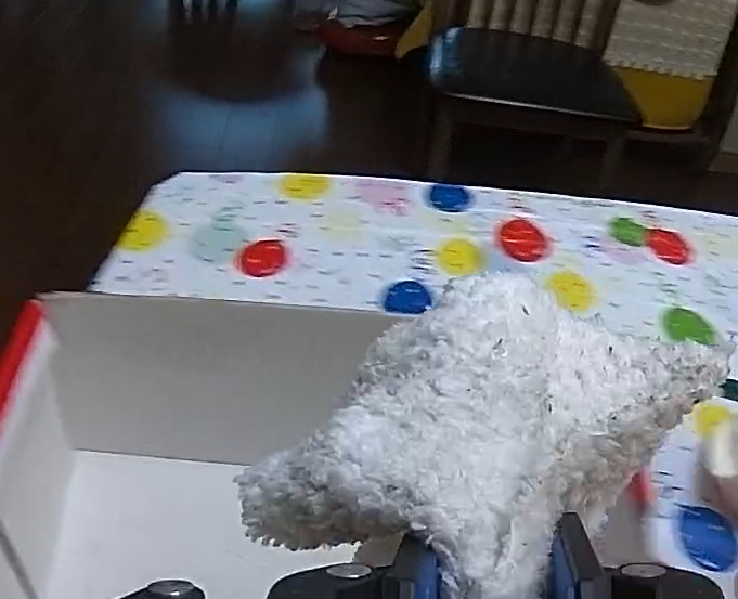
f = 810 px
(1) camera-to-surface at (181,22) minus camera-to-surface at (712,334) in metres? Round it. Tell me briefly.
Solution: 2.2 meters.
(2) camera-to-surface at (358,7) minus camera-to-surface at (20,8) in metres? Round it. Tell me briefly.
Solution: -0.4 meters.
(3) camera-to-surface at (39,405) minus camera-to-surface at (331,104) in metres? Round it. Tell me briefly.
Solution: -1.9 meters.
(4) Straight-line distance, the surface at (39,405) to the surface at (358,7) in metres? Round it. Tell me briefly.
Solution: Looks like 2.3 meters.
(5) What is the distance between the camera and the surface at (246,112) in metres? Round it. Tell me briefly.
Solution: Depth: 2.2 meters.
